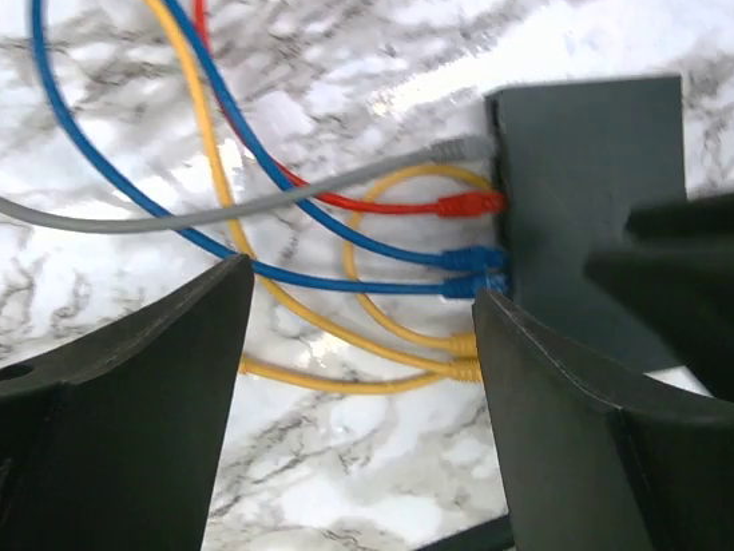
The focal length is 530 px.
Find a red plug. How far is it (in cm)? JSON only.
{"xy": [471, 203], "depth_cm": 26.4}
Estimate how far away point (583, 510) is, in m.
0.08
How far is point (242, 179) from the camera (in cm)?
27.4
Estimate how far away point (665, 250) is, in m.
0.15
